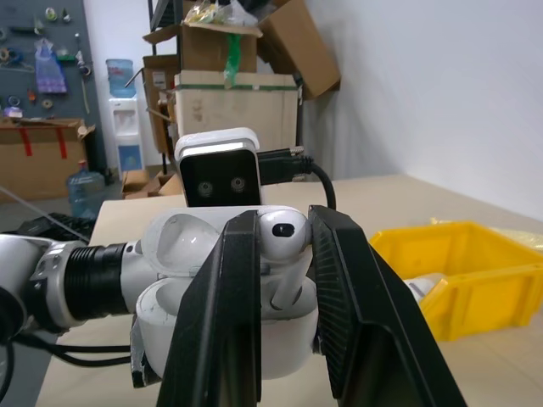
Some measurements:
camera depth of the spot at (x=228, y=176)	6.8 inches
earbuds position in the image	(x=282, y=233)
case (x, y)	(x=166, y=318)
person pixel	Person not visible
